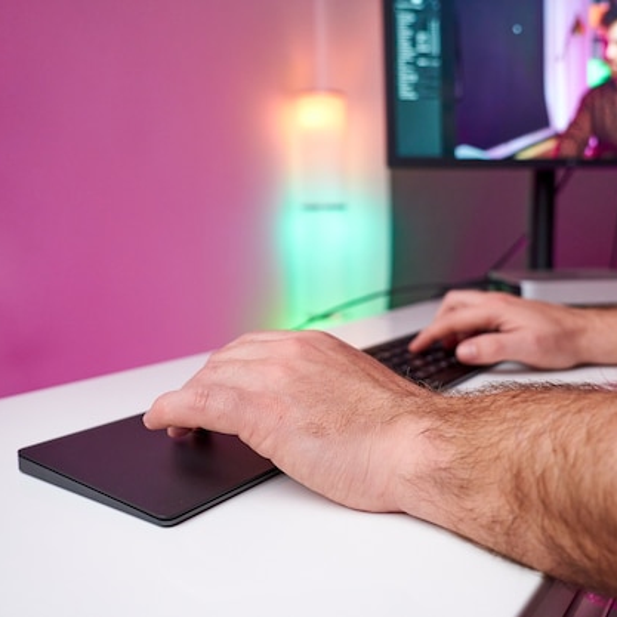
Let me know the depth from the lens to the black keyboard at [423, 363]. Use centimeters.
80.2 centimeters
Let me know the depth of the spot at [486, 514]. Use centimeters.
55.1 centimeters
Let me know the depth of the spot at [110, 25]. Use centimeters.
100.5 centimeters
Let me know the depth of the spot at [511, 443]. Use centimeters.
55.9 centimeters
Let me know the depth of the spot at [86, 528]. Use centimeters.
55.8 centimeters
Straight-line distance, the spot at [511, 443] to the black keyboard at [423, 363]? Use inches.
9.8 inches
